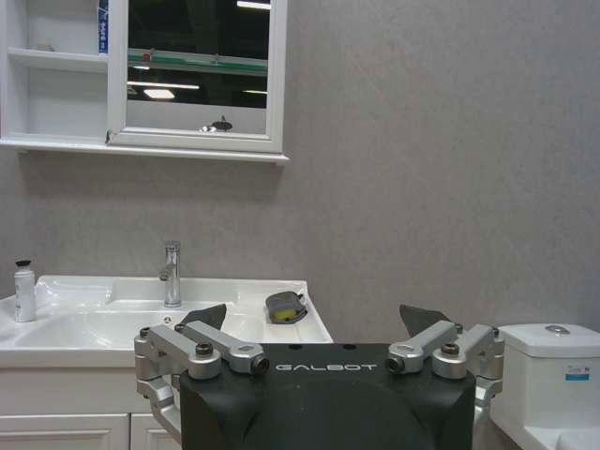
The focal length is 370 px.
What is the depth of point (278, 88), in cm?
102.2
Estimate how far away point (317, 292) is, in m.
1.194
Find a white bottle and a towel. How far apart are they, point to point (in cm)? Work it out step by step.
White bottle: pixel (23, 291), depth ≈ 86.6 cm
Towel: pixel (286, 306), depth ≈ 97.6 cm
Difference in the image plane ≈ 62.7 cm
Depth difference = 97.6 − 86.6 = 11.0 cm
Straight-line distance = √(difference in the image plane² + depth difference²) = √(62.7² + 11.0²) = 63.7 cm
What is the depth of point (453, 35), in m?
1.179
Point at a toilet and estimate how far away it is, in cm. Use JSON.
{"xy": [545, 379], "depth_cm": 111.5}
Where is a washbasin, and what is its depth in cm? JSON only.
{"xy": [112, 323], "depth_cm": 99.4}
